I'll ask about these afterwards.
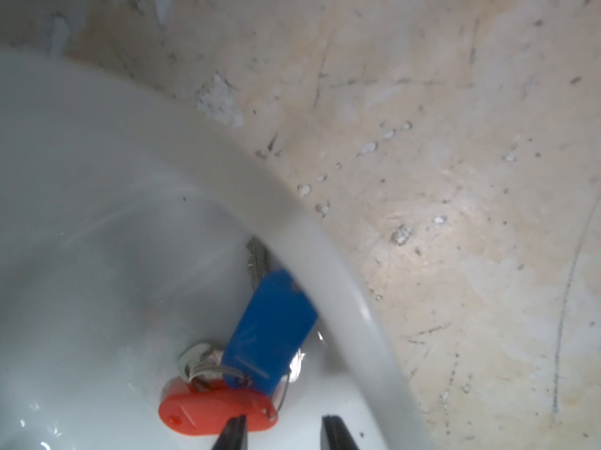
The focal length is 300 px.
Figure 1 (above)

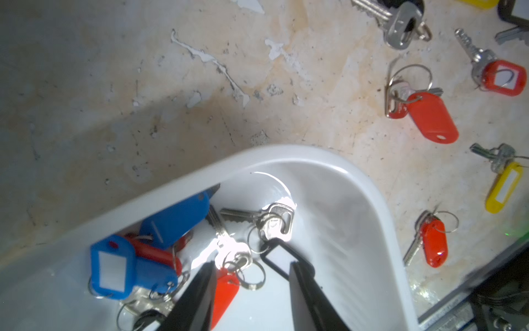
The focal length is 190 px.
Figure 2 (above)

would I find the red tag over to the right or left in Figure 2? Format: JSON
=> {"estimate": "right"}
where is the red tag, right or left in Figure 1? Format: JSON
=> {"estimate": "left"}
